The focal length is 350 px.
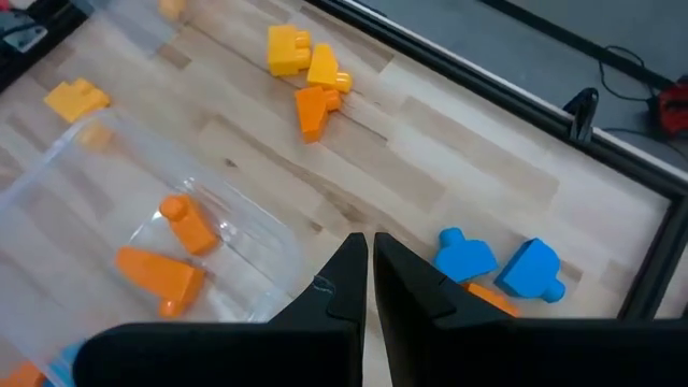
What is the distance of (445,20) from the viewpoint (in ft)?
5.138

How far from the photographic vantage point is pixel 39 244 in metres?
0.442

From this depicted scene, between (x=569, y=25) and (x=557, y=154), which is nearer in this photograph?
(x=557, y=154)

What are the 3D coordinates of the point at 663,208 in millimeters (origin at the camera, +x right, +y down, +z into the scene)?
(387, 21, 416)

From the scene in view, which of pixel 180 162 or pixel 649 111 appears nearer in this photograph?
pixel 180 162

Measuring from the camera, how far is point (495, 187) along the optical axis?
436 millimetres

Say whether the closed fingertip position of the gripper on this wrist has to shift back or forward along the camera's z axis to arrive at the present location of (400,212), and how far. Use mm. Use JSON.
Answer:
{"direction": "forward", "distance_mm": 323}

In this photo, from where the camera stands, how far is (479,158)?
0.450m

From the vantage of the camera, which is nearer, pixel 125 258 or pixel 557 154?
pixel 125 258

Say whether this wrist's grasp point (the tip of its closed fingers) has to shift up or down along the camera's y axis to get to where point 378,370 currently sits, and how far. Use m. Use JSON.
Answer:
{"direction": "down", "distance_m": 0.176}

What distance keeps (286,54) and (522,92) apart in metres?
0.323

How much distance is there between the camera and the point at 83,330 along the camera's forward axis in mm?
405

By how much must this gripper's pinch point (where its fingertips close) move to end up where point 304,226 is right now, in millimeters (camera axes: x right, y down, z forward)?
(-57, 25, 324)

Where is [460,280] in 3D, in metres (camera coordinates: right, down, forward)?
(0.126, 0.095, 0.372)

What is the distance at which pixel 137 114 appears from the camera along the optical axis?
19.61 inches

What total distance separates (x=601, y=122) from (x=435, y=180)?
1.311m

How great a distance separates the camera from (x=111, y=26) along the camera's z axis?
0.555m

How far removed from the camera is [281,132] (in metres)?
0.477

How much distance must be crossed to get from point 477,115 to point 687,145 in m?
1.398

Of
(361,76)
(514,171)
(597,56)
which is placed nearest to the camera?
(514,171)

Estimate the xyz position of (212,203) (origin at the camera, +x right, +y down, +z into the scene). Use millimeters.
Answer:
(-167, 16, 448)

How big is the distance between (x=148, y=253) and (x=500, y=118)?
0.469 metres

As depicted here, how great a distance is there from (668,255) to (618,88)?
1361mm

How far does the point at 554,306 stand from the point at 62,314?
1.873 feet

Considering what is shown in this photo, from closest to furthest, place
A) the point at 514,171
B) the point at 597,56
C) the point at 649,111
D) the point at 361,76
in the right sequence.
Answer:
the point at 514,171 < the point at 361,76 < the point at 649,111 < the point at 597,56

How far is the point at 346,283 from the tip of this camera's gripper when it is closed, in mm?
39

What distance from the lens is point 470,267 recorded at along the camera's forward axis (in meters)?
0.376
